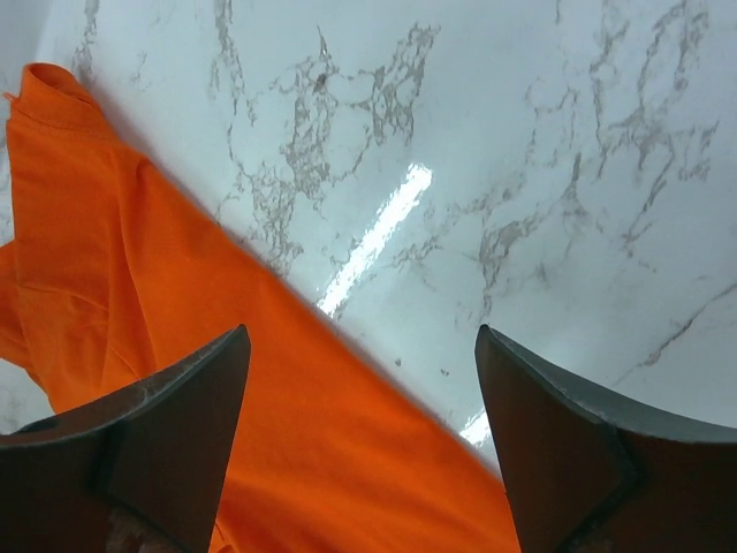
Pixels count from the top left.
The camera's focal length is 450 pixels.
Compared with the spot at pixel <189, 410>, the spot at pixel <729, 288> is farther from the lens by 62 mm.
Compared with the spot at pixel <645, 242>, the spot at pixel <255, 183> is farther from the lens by 62 mm.
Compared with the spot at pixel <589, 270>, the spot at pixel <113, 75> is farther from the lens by 78 mm.
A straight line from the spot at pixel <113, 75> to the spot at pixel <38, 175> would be 71 mm long.
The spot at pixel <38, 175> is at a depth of 254 mm.
